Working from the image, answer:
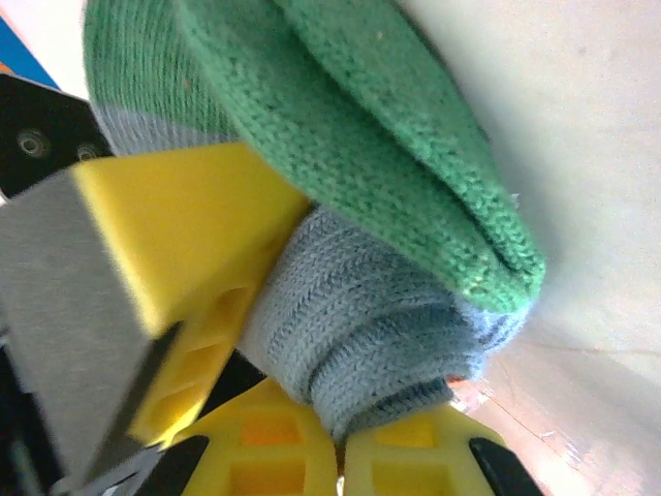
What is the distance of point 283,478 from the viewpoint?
0.197 ft

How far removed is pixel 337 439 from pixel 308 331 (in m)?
0.018

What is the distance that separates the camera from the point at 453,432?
0.215 ft

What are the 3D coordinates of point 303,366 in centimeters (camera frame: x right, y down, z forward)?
(-0.4, 1.9, 6.6)

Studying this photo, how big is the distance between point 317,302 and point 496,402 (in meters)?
0.073

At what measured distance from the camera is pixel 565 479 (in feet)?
0.329

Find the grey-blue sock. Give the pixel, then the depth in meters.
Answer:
(351, 320), 0.061 meters

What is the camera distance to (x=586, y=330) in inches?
2.22

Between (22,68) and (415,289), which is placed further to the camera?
(22,68)

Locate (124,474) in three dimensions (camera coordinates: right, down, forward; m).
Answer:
(-0.041, 0.045, 0.081)

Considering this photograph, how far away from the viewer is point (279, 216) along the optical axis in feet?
0.216

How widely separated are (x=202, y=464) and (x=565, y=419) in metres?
0.068

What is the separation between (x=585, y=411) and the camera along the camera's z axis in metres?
0.070

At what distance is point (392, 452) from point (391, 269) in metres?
0.027

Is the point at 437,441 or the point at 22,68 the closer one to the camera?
the point at 437,441

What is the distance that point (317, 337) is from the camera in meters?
0.063

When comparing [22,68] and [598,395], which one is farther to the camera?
[22,68]

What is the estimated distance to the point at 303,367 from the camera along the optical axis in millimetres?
66
